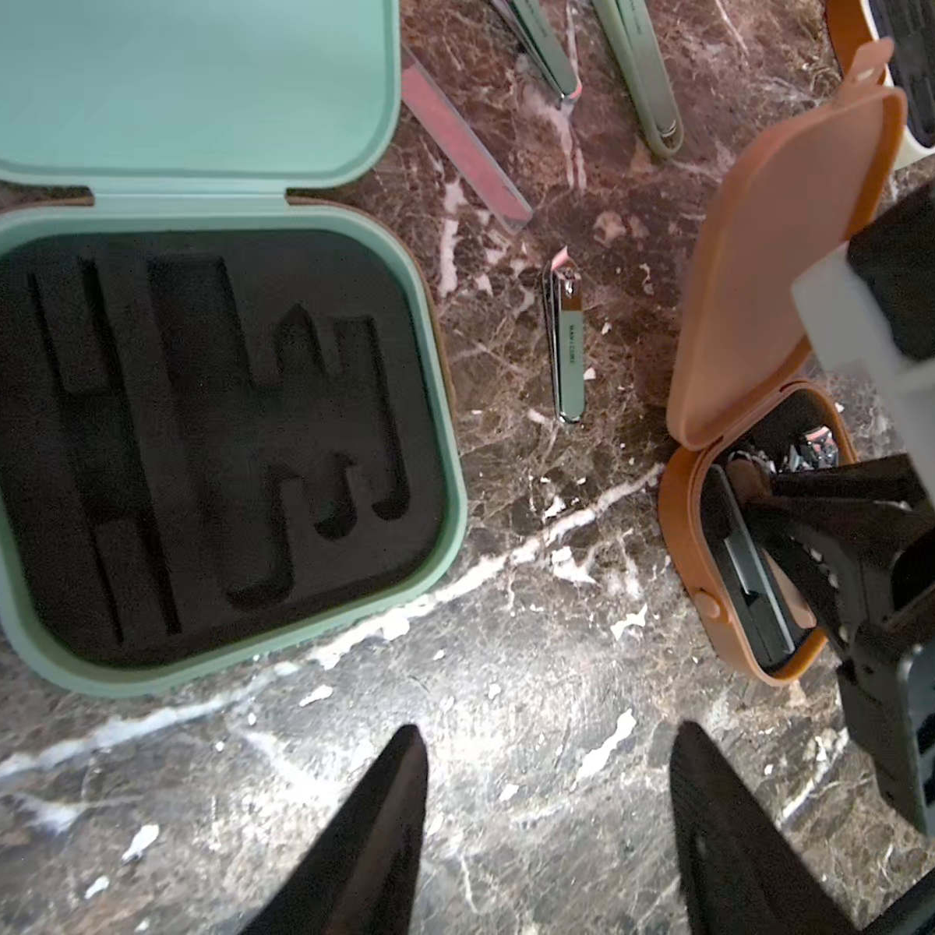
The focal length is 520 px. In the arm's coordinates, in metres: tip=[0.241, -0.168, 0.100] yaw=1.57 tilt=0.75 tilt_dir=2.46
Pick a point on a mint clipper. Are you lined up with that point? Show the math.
Mint clipper: pixel (566, 348)
Spot straight below the gripper: (410, 643)
Offset right in the picture: about 0.053 m
Offset up in the picture: about 0.096 m
Picture right, in the arm's axes = (cos(yaw), sin(yaw)) = (cos(1.57), sin(1.57)) = (0.001, 1.000)
Picture up, in the arm's axes = (-sin(yaw), cos(yaw)) = (-1.000, 0.001)
Move = offset right * picture right + offset up * picture up = 0.053 * (0.001, 1.000) + 0.096 * (-1.000, 0.001) = (-0.096, 0.053) m
New position = tip + move = (0.241, -0.168) + (-0.096, 0.053) = (0.145, -0.115) m
Length of the move = sqrt((-0.096)^2 + 0.053^2) = 0.110 m
Lined up (within 0.02 m)? 0.110 >= 0.02, so no
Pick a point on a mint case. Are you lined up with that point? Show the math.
Mint case: pixel (449, 455)
Spot straight below the gripper: (410, 643)
Offset right in the picture: about 0.005 m
Offset up in the picture: about 0.056 m
Picture right, in the arm's axes = (cos(yaw), sin(yaw)) = (cos(1.57), sin(1.57)) = (0.001, 1.000)
Picture up, in the arm's axes = (-sin(yaw), cos(yaw)) = (-1.000, 0.001)
Move = offset right * picture right + offset up * picture up = 0.005 * (0.001, 1.000) + 0.056 * (-1.000, 0.001) = (-0.056, 0.005) m
New position = tip + move = (0.241, -0.168) + (-0.056, 0.005) = (0.185, -0.163) m
Length of the move = sqrt((-0.056)^2 + 0.005^2) = 0.056 m
Lined up (within 0.02 m)? 0.056 >= 0.02, so no
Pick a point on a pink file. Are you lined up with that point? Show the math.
Pink file: pixel (467, 146)
Spot straight below the gripper: (410, 643)
Offset right in the picture: about 0.016 m
Offset up in the picture: about 0.161 m
Picture right, in the arm's axes = (cos(yaw), sin(yaw)) = (cos(1.57), sin(1.57)) = (0.001, 1.000)
Picture up, in the arm's axes = (-sin(yaw), cos(yaw)) = (-1.000, 0.001)
Move = offset right * picture right + offset up * picture up = 0.016 * (0.001, 1.000) + 0.161 * (-1.000, 0.001) = (-0.161, 0.016) m
New position = tip + move = (0.241, -0.168) + (-0.161, 0.016) = (0.080, -0.152) m
Length of the move = sqrt((-0.161)^2 + 0.016^2) = 0.162 m
Lined up (within 0.02 m)? 0.162 >= 0.02, so no
